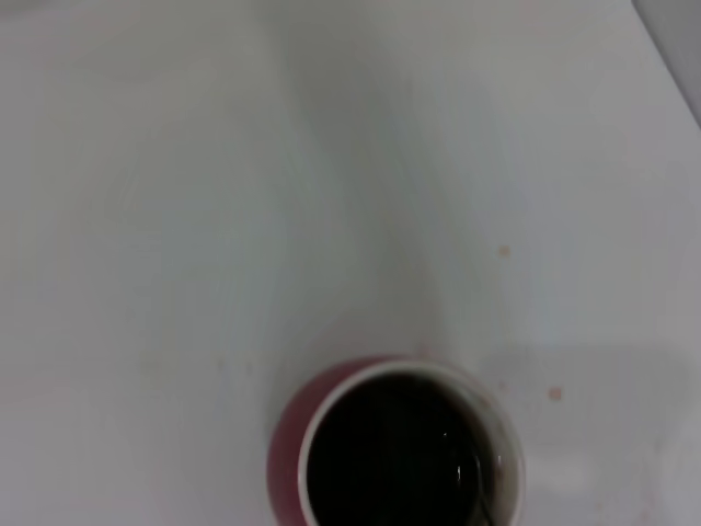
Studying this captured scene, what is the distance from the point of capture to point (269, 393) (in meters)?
0.306

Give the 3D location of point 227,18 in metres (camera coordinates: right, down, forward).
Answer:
(-0.068, -0.129, 0.350)

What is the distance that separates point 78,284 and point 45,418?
0.195 ft

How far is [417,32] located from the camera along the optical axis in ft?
1.212

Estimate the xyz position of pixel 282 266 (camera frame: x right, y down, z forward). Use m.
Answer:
(-0.037, 0.001, 0.322)

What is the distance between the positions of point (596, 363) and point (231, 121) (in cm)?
22.2

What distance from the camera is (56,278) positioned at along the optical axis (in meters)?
0.302

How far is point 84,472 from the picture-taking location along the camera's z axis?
0.284 meters

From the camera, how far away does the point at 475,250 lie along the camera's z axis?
34.3cm

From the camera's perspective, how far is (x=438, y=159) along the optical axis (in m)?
0.352

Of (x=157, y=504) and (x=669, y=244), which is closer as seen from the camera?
(x=157, y=504)

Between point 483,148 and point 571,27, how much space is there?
0.323ft

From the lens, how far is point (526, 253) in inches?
13.70

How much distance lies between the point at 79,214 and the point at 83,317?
0.049 meters

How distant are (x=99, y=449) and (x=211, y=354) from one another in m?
0.061

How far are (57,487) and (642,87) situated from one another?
1.202ft

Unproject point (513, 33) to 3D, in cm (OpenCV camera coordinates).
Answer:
(8.8, -13.2, 38.1)

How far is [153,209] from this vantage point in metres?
0.318

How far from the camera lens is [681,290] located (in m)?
0.359
